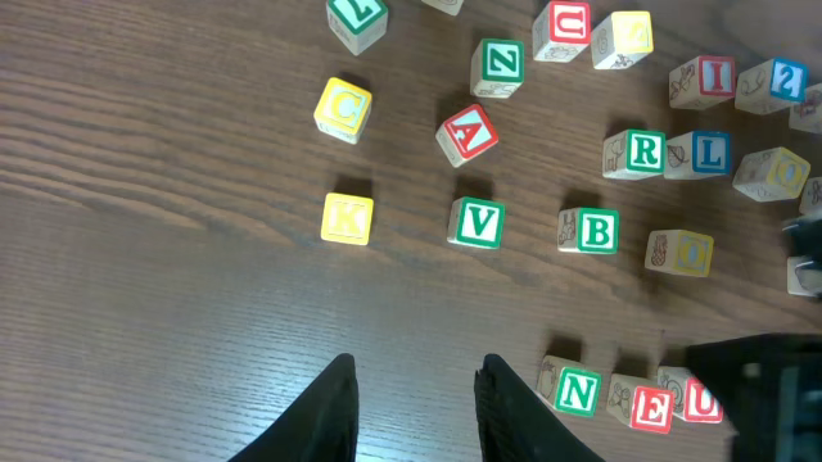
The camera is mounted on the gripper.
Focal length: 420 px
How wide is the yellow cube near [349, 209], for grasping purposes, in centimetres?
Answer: About 2.9 cm across.
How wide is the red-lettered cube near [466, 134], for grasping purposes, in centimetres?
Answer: About 3.6 cm across.
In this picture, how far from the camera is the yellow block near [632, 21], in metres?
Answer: Around 0.294 m.
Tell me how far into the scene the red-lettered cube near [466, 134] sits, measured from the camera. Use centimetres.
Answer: That's 27.7 cm.
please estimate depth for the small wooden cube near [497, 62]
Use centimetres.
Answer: Roughly 28.1 cm from the viewpoint.
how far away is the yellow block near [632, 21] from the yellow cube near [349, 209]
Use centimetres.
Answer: That's roughly 24.1 cm.
